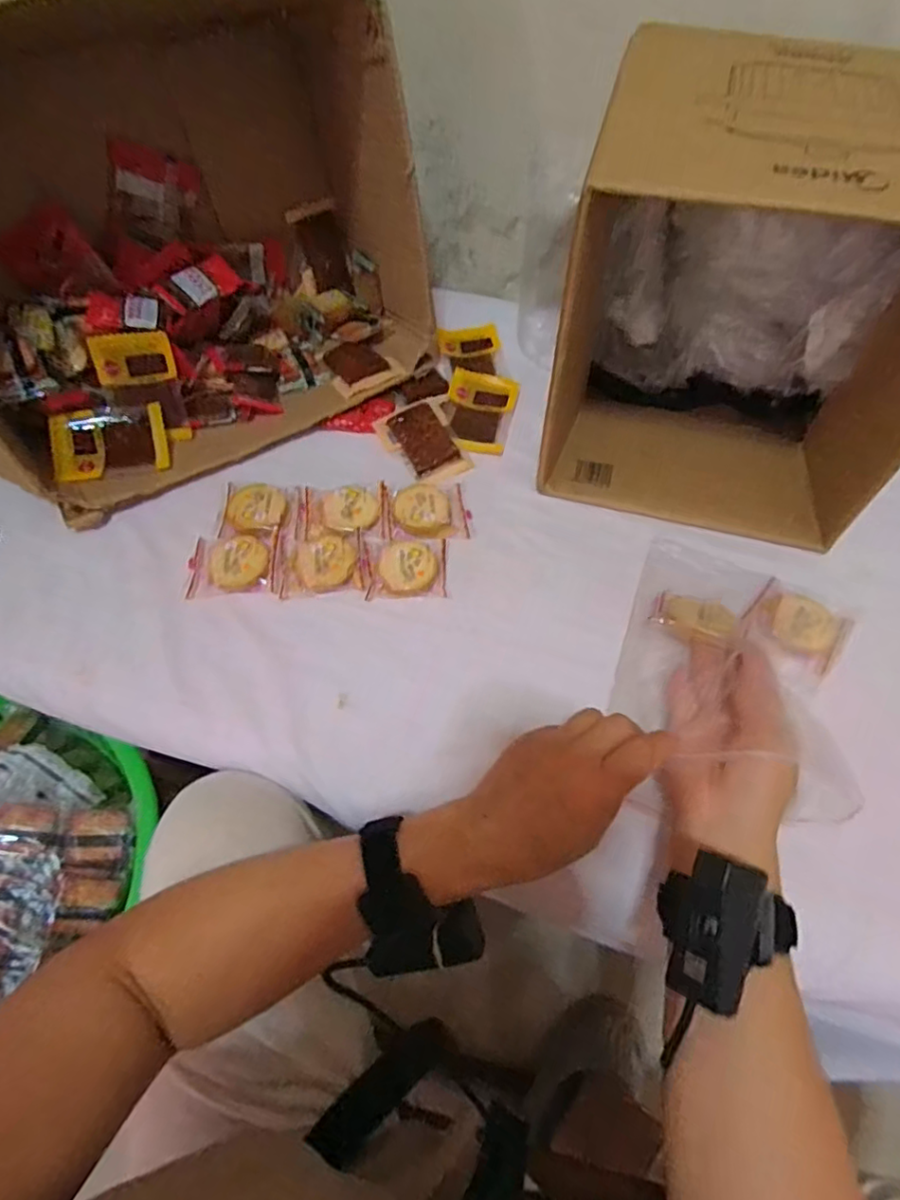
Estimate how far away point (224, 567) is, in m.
0.505
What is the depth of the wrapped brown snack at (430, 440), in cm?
58.7
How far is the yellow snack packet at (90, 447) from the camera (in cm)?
54.9
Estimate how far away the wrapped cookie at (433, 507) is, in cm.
54.2
